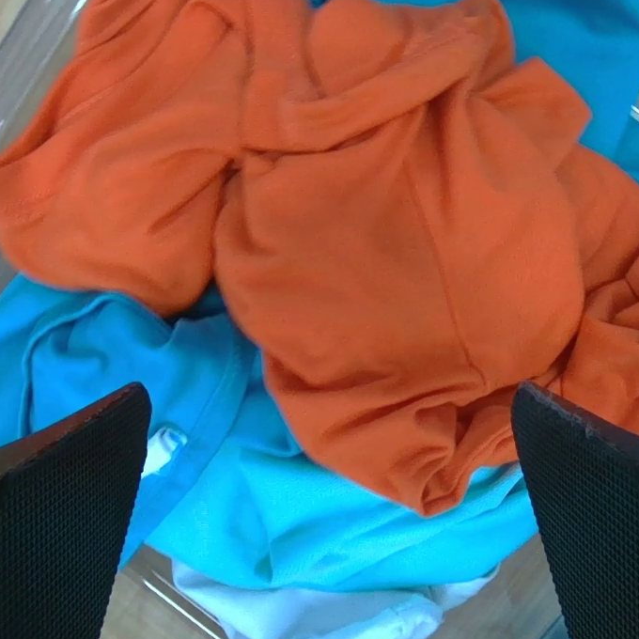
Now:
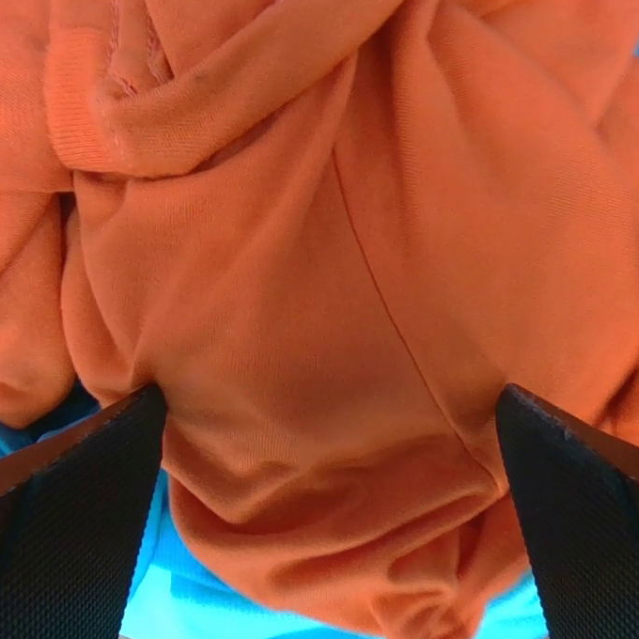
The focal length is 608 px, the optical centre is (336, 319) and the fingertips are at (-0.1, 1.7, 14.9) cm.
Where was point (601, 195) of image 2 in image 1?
[559, 211]
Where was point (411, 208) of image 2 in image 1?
[448, 197]
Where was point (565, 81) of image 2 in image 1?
[538, 144]
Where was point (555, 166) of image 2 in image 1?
[533, 189]
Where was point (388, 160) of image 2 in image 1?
[438, 169]
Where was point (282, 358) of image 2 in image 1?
[359, 275]
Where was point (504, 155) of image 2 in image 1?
[506, 178]
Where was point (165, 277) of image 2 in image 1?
[295, 215]
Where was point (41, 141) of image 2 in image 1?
[235, 126]
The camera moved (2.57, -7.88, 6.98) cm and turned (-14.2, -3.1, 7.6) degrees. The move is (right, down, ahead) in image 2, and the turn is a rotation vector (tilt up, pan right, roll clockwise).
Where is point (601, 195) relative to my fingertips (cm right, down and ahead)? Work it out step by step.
Match in image 1: (559, 211)
Lens distortion: small
Without the rotation = (559, 211) rotated by (14.2, 3.1, -7.6) degrees = (590, 5)
Parallax in y = 5 - 195 = -190 px
Pixels from centre = 5 - 319 = -314 px
Depth = (focal length * move down - pixels from centre * move ahead) / parallax = (608 * (-7.88) - (-314) * 6.98) / (-190) = (-4791.04 - (-2191.72)) / (-190) = -2599.32 / (-190) = 13.7 cm
Right of the camera = (x - centre x) * depth / focal length = (601 - 336) * 13.7 / 608 = 6.0 cm
Down from the camera = (y - centre y) * depth / focal length = (195 - 319) * 13.7 / 608 = -2.8 cm
From the fingertips = (right, down, depth) - fingertips = (6.0, -2.8, 13.7) - (-0.1, 1.7, 14.9) = (6.1, -4.5, -1.2) cm
Is that point where the fingertips would close? no
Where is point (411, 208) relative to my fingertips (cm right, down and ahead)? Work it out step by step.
Match in image 1: (448, 197)
Lens distortion: small
Without the rotation = (448, 197) rotated by (14.2, 3.1, -7.6) degrees = (465, 8)
Parallax in y = 8 - 208 = -200 px
Pixels from centre = 8 - 319 = -311 px
Depth = (focal length * move down - pixels from centre * move ahead) / parallax = (608 * (-7.88) - (-311) * 6.98) / (-200) = (-4791.04 - (-2170.78)) / (-200) = -2620.26 / (-200) = 13.1 cm
Right of the camera = (x - centre x) * depth / focal length = (411 - 336) * 13.1 / 608 = 1.6 cm
Down from the camera = (y - centre y) * depth / focal length = (208 - 319) * 13.1 / 608 = -2.4 cm
From the fingertips = (right, down, depth) - fingertips = (1.6, -2.4, 13.1) - (-0.1, 1.7, 14.9) = (1.7, -4.1, -1.8) cm
Is that point where the fingertips would close? no
